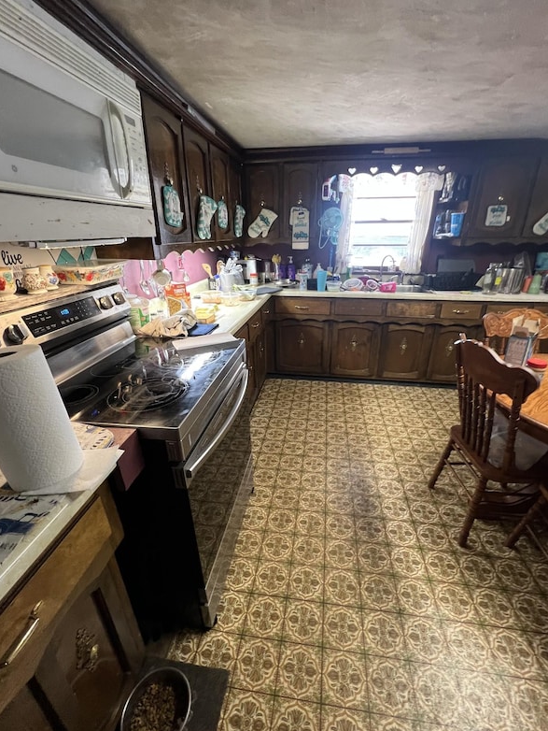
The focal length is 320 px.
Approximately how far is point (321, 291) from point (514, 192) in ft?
6.03

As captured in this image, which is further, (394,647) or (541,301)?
(541,301)

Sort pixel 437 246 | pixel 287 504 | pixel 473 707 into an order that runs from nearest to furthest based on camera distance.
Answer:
pixel 473 707 → pixel 287 504 → pixel 437 246

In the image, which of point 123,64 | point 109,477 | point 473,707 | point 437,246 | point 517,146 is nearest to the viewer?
point 109,477

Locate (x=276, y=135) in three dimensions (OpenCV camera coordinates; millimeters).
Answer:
(25, -1799, 2513)

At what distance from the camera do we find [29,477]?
2.15ft

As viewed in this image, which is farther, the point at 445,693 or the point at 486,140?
the point at 486,140

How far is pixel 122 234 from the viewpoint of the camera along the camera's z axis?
1.08 meters

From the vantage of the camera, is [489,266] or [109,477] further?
[489,266]

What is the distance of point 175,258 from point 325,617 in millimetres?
2373

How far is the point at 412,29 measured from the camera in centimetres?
117

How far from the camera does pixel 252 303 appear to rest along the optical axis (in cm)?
249

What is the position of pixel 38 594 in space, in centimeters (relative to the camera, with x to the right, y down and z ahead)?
(-44, 43, 61)

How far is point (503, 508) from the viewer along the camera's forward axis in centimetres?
155

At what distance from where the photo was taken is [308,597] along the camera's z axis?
1.33 m

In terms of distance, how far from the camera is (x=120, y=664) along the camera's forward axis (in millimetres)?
948

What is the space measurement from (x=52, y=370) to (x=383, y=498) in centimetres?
173

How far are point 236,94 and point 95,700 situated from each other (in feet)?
8.27

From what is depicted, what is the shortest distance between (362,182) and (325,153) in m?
0.51

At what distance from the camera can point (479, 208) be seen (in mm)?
2826

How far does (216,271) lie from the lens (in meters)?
3.14

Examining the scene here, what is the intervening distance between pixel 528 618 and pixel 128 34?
2.68 m

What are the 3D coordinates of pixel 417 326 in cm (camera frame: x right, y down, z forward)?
(133, -36, 291)
